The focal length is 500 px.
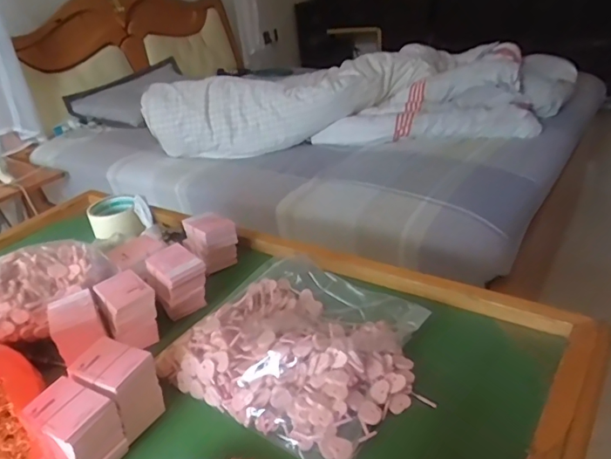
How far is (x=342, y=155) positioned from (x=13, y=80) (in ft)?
3.91

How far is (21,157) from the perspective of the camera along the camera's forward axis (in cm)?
183.2

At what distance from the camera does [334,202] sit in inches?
49.61

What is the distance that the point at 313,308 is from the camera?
58.7 cm

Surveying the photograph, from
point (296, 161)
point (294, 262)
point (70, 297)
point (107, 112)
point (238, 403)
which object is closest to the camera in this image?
point (238, 403)

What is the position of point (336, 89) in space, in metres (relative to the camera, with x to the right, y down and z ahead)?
(0.088, -0.398, 1.425)

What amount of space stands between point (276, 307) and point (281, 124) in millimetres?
940

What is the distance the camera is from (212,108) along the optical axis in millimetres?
1461

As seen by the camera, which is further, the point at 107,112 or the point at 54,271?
the point at 107,112

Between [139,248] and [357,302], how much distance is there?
11.09 inches

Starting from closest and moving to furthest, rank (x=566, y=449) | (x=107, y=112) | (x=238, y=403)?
(x=566, y=449)
(x=238, y=403)
(x=107, y=112)

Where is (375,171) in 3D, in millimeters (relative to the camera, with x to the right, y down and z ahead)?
(202, -169, 1464)

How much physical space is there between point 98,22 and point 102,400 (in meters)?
1.98

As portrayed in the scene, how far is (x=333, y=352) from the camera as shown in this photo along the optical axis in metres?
0.46

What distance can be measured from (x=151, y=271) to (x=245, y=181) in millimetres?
807

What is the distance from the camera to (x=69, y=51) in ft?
6.28

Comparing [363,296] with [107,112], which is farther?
[107,112]

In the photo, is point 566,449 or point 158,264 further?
point 158,264

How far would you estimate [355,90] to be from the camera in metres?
1.45

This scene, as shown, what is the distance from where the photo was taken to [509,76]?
1.39m

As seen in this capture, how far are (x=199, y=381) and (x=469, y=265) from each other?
2.476 feet

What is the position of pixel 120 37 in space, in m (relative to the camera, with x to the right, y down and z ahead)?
(-0.787, -0.815, 2.074)

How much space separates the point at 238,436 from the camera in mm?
432
